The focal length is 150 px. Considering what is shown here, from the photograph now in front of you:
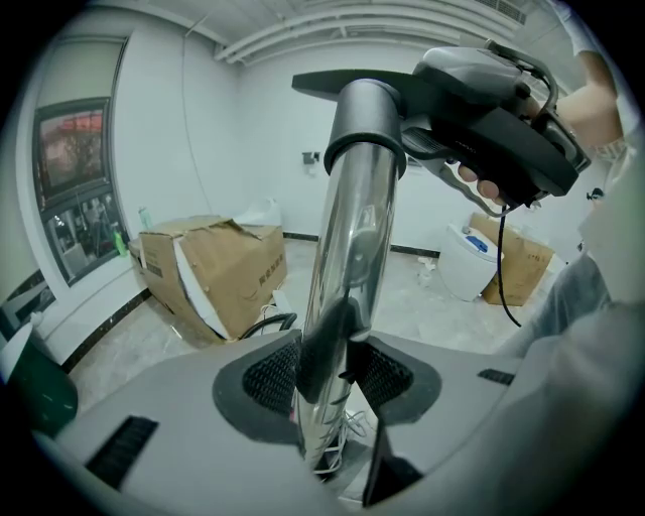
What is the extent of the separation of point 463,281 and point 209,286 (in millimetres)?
1681

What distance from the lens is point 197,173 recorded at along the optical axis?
1.215m

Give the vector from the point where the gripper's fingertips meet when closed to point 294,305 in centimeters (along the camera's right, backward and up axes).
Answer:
(-22.4, -92.5, -30.6)

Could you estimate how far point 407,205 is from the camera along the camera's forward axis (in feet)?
5.025

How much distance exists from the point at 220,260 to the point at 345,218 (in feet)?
2.284

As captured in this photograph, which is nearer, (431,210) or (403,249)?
(431,210)

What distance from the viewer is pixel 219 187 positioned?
151.5 centimetres

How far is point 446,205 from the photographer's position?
4.607 feet

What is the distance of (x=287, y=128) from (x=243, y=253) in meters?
1.604

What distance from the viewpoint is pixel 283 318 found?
2.914ft

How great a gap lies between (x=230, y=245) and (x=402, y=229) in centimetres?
172.4

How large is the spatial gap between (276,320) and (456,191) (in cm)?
213.4

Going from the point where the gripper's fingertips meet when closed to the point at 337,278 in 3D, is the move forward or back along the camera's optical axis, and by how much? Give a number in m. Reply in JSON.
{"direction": "back", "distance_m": 0.022}

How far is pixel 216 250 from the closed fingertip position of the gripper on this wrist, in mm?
677

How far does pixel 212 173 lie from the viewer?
1380 millimetres

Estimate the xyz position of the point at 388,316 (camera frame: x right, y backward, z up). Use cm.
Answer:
(42.7, -94.3, -41.9)

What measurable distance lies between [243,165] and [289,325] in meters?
2.057

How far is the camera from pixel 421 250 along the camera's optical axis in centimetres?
171.2

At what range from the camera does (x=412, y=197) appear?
4.849 ft

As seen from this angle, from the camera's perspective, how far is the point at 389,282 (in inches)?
49.97

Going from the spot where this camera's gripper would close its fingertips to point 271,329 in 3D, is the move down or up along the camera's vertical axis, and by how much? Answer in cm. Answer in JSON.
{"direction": "down", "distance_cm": 40.1}

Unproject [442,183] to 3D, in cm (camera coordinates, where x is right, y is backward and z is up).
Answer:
(128.0, -132.1, 77.8)

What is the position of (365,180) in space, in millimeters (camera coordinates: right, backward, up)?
(25, -88, 47)

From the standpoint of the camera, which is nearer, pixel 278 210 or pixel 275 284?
pixel 275 284

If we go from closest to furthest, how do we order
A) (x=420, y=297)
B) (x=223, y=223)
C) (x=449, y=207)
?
1. (x=223, y=223)
2. (x=420, y=297)
3. (x=449, y=207)

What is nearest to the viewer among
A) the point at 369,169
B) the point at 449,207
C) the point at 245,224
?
the point at 369,169

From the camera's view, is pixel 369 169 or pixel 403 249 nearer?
pixel 369 169
